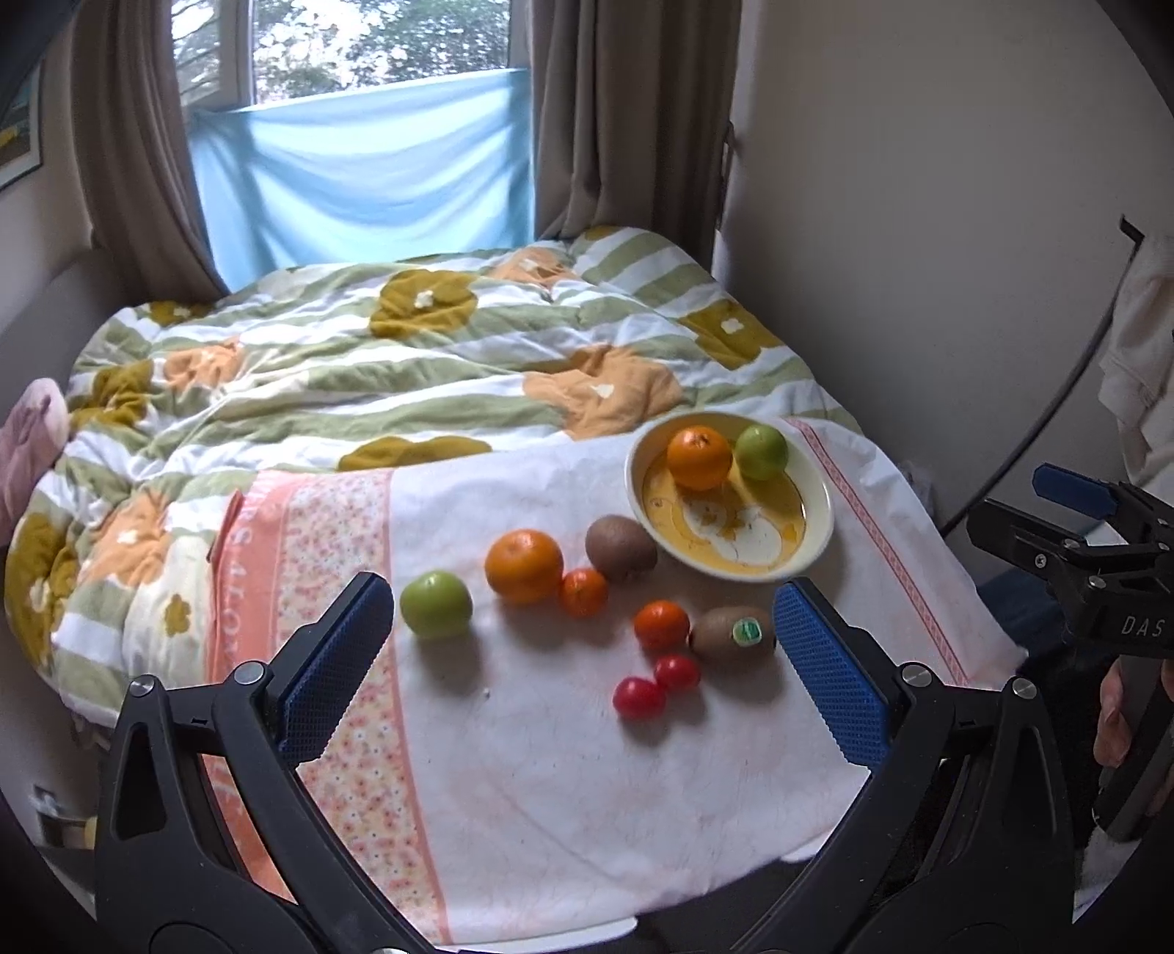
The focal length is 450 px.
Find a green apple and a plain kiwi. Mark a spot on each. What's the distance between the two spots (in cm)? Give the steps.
Green apple: pixel (761, 452), depth: about 39.8 cm
Plain kiwi: pixel (621, 547), depth: about 33.3 cm
Gap across the image: about 15.5 cm
Depth gap = 39.8 - 33.3 = 6.5 cm
Distance = sqrt(gap across the image^2 + depth gap^2) = sqrt(15.5^2 + 6.5^2) = 16.8 cm
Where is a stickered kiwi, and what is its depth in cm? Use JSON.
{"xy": [731, 633], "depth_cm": 28.4}
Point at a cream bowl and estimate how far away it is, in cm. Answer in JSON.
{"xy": [819, 514], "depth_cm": 37.7}
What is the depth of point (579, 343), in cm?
87.7
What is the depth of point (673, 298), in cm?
106.2
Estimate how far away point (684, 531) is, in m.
0.38
